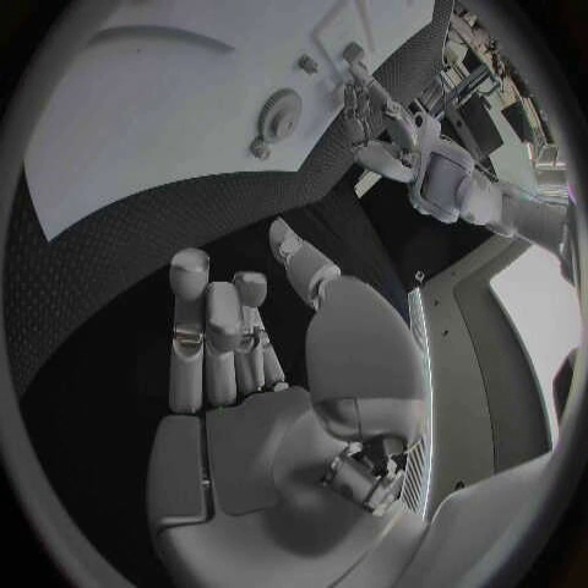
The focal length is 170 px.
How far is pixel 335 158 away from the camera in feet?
1.364

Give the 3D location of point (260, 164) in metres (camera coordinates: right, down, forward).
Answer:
(-0.046, -0.158, 0.219)

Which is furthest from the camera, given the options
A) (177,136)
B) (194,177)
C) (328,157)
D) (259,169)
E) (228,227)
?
(328,157)

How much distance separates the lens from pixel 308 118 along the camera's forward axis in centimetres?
19.3

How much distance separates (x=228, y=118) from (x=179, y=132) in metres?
0.050

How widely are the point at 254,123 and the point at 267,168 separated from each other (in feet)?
0.328

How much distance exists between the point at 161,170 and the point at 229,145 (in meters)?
0.078

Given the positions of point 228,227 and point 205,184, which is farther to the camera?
point 228,227

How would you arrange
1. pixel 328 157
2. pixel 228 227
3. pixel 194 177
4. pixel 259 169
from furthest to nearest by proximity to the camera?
pixel 328 157 → pixel 228 227 → pixel 259 169 → pixel 194 177

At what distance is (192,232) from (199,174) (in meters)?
0.098

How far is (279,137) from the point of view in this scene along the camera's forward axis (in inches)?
6.59

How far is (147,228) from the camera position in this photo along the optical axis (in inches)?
5.59

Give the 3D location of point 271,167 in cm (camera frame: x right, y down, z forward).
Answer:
(-3.2, -17.2, 24.6)

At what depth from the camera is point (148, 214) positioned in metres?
0.131

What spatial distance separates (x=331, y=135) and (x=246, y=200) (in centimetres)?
21.8

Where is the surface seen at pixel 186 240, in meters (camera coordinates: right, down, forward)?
(-0.166, -0.068, 0.226)

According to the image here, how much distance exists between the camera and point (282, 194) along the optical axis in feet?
1.238

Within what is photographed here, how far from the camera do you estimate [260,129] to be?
0.153 m

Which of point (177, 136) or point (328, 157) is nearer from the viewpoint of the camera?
point (177, 136)

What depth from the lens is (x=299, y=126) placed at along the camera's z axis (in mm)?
199

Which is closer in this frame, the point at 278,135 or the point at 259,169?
the point at 278,135

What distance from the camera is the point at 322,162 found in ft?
1.257

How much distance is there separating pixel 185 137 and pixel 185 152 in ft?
0.046
